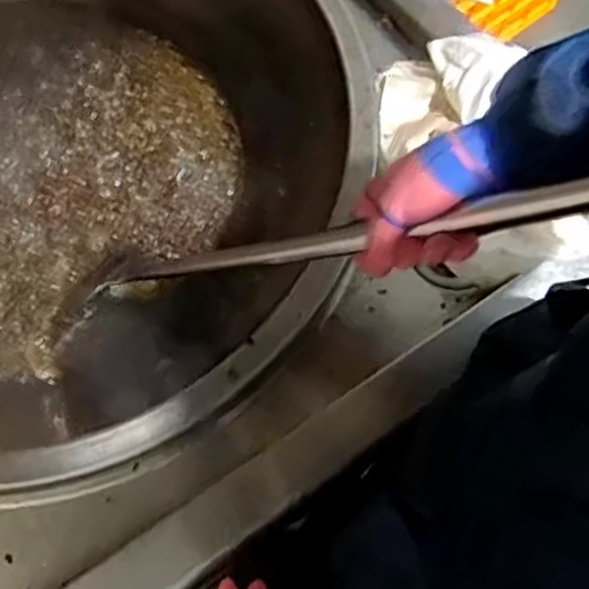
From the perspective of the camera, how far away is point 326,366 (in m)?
0.796

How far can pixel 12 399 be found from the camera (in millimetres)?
709

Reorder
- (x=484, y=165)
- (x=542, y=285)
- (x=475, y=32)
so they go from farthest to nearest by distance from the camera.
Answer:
(x=475, y=32), (x=542, y=285), (x=484, y=165)

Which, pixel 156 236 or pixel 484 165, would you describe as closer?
pixel 484 165

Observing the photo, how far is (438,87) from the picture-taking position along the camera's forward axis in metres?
0.768

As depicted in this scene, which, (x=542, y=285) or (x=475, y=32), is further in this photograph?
(x=475, y=32)

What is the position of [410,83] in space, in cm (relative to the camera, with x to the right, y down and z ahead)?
(12.6, -24.0, 78.6)

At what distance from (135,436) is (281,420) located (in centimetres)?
21.7

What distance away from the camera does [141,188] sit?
0.820m

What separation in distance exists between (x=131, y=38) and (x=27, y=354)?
0.470 metres

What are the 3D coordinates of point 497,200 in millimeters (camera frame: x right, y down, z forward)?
(124, -62, 458)

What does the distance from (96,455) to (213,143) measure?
440mm

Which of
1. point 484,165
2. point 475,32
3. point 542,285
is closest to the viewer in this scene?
point 484,165

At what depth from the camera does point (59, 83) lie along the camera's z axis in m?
0.846

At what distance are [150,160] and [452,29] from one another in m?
0.383

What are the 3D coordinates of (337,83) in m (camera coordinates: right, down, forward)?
(0.044, -0.233, 0.751)

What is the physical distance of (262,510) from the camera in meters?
0.603

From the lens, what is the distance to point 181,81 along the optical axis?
0.875m

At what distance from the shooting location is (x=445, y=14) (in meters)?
0.802

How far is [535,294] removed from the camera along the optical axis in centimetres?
67.9

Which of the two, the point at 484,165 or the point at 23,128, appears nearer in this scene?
the point at 484,165

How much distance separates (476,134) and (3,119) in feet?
2.015

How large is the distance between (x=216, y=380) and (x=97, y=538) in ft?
0.587
